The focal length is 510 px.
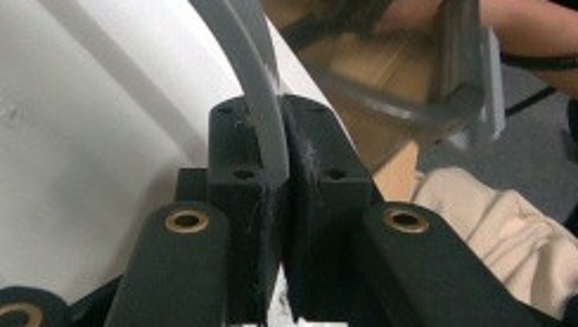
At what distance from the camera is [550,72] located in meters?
0.467

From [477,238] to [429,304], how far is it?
1.316 feet

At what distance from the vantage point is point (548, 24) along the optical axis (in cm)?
44.1

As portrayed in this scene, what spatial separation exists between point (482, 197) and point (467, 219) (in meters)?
0.032

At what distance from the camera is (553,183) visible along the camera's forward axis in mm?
1385

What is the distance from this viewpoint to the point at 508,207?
1.536ft

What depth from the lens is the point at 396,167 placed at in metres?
0.367

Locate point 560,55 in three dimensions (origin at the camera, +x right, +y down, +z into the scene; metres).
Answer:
(0.222, -0.091, 0.453)

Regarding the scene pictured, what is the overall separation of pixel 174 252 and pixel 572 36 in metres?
0.467

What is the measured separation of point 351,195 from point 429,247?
0.014 metres

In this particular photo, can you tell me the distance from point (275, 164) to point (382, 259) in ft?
0.082

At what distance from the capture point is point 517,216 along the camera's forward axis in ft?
1.545

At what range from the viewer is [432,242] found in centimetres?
7.4

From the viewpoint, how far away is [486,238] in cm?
44.2

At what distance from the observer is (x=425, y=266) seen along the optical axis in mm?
68

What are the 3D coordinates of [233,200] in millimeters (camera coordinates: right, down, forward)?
(-9, 6, 80)

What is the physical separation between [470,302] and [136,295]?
38 mm

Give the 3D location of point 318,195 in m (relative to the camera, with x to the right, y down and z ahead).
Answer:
(0.004, 0.005, 0.080)
